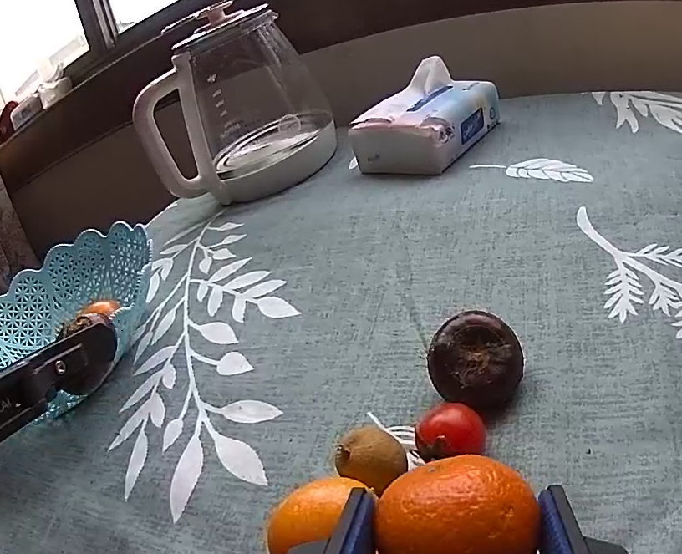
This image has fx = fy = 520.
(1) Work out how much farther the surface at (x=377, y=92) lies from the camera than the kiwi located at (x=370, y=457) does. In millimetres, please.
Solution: 482
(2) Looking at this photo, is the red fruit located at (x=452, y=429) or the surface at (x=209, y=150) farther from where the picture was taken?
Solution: surface at (x=209, y=150)
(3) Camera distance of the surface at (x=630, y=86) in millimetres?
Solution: 534
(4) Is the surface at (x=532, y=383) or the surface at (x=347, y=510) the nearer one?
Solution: surface at (x=347, y=510)
